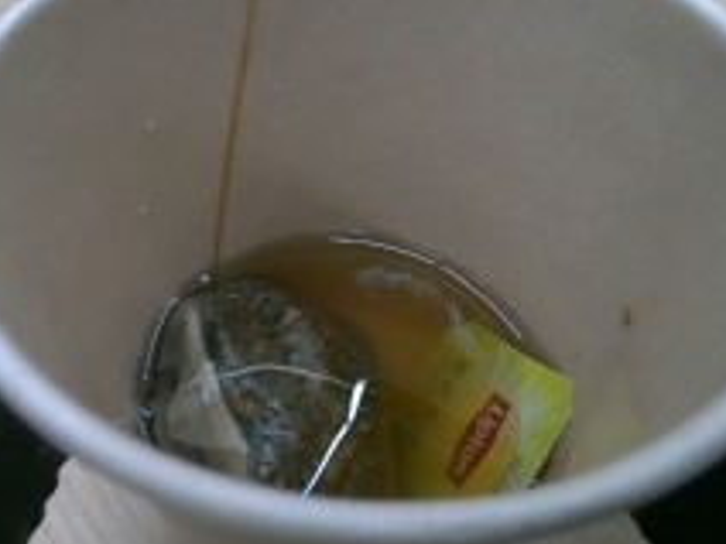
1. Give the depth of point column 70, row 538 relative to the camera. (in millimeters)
120 mm
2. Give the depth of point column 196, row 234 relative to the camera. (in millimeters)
115 mm
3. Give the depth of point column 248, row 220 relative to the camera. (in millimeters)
120 mm
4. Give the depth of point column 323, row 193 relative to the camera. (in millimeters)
119 mm
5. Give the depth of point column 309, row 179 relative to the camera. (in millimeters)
116 mm
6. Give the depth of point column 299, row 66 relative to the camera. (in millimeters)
98 mm
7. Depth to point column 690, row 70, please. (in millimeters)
79 mm
